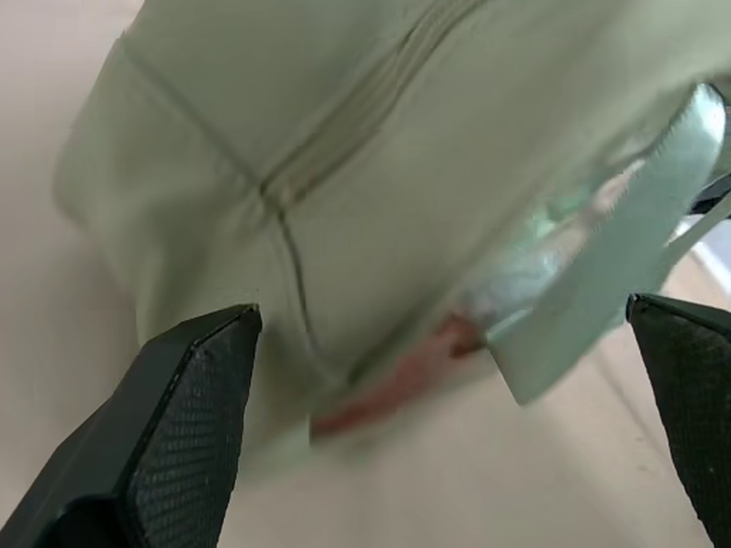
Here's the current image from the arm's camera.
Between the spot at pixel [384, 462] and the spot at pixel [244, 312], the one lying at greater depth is the spot at pixel [384, 462].
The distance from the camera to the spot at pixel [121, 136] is 12 centimeters.
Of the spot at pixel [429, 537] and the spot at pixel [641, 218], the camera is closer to the spot at pixel [641, 218].
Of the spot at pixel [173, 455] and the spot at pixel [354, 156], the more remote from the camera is the spot at pixel [354, 156].
